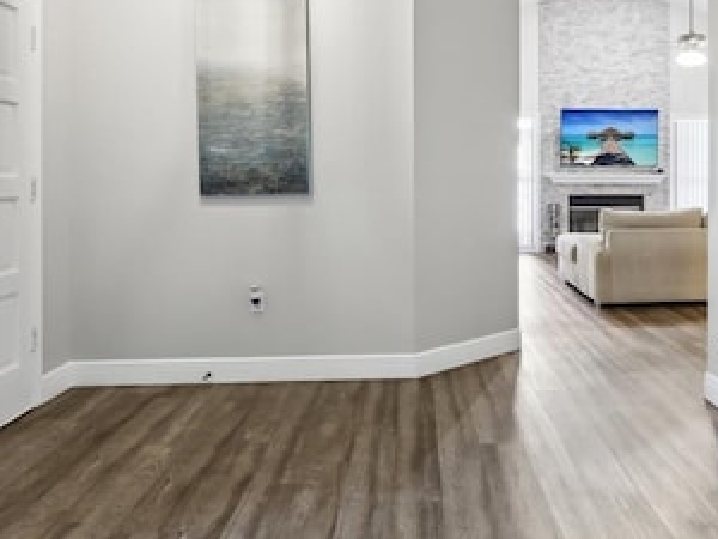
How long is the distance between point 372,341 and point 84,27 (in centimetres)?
221

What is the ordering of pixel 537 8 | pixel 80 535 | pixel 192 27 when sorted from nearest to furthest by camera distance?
pixel 80 535 < pixel 192 27 < pixel 537 8

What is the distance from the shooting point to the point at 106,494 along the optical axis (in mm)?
2914

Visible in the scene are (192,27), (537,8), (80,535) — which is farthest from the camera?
(537,8)

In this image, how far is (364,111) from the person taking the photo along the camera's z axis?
162 inches

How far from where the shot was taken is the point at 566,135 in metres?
10.2

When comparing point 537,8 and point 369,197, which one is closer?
point 369,197

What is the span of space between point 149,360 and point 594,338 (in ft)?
8.80

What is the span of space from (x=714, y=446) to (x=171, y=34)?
10.7 feet

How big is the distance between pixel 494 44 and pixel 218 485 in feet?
9.18

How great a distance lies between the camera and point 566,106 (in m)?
10.2

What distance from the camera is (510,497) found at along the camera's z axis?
2666 millimetres

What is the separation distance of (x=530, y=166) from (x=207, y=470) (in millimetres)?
8060

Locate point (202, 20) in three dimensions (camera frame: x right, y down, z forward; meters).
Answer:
(-0.80, -1.30, 4.11)

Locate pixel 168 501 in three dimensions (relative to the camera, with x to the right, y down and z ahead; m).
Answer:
(-0.60, 0.75, 2.81)

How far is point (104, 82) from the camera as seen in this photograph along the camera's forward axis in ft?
13.8

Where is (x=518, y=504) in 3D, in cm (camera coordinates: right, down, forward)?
(53, 76, 261)

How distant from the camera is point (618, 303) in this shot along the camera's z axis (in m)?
6.10

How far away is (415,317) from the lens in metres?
4.21

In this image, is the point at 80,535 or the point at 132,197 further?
the point at 132,197

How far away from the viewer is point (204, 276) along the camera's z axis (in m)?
4.29

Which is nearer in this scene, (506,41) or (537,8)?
(506,41)

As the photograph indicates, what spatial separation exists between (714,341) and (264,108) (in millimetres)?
2520
